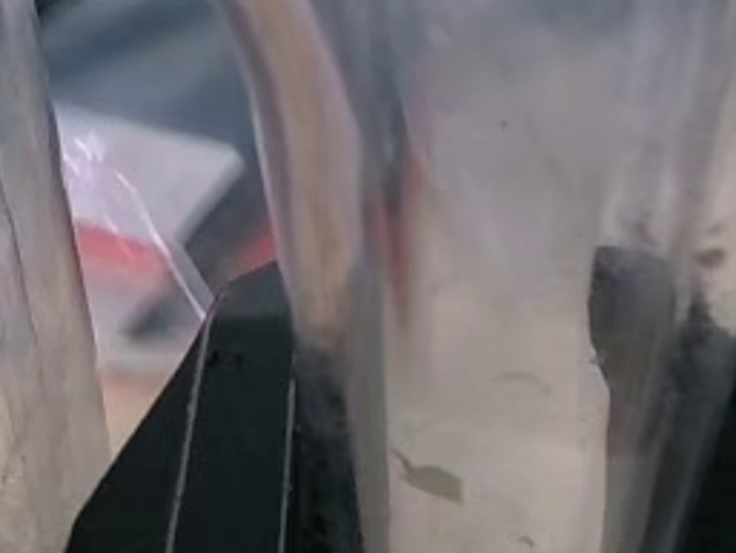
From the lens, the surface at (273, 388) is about 7 centimetres away.
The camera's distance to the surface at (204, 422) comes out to 7 centimetres.
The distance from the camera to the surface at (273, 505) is 7 centimetres.
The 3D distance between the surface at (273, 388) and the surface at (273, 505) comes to 1 centimetre.
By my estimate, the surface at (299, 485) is 7 centimetres from the camera.
